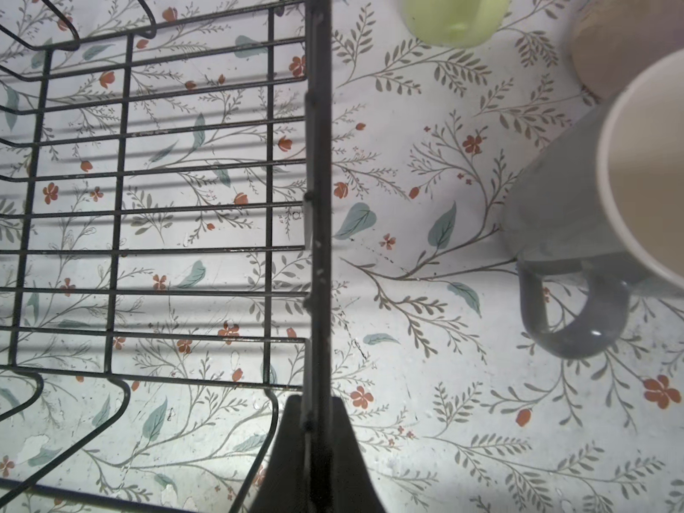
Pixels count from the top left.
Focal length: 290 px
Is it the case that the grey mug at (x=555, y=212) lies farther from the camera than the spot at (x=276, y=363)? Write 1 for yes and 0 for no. 0
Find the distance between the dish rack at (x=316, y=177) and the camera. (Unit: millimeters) Approximately 70 millimeters.
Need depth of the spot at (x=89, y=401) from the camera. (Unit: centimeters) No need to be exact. 21 centimeters.
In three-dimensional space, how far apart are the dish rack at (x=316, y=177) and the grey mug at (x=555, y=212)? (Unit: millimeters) Somewhere around 117 millimeters.
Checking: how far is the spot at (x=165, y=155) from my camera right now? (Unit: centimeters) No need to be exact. It's about 22 centimeters away.
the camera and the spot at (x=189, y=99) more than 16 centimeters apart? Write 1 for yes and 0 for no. 1
